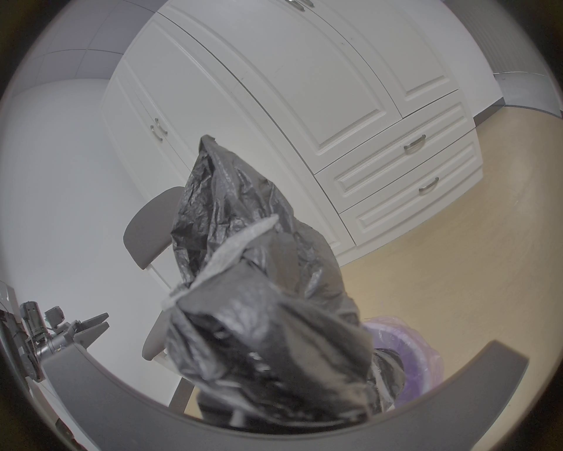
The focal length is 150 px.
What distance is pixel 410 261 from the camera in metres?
0.465

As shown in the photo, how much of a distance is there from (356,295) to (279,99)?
0.769m

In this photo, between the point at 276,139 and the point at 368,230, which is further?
the point at 368,230

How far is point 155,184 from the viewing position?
64.1cm

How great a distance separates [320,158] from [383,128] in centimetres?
25.2

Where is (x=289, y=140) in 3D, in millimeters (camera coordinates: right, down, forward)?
(27, -295, 486)

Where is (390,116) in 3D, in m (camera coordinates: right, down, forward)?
(0.375, -0.377, 0.384)

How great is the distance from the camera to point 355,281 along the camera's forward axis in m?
0.589

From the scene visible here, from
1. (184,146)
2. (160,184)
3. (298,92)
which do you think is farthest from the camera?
(160,184)

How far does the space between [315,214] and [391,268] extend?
377 mm

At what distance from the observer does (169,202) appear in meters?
0.557

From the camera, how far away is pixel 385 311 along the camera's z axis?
40.0 centimetres

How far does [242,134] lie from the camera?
19.54 inches

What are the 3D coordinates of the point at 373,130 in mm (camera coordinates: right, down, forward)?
(314, -324, 419)

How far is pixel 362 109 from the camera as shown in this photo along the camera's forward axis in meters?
0.397

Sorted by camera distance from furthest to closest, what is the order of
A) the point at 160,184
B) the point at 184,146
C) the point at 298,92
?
the point at 160,184, the point at 184,146, the point at 298,92

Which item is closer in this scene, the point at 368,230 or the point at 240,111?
the point at 240,111

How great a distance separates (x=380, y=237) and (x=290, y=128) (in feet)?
1.909

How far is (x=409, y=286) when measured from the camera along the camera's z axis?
401 mm

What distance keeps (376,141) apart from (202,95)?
2.196 ft

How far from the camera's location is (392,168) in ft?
1.501

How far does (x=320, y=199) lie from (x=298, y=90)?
15.64 inches

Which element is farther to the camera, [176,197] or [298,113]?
[176,197]
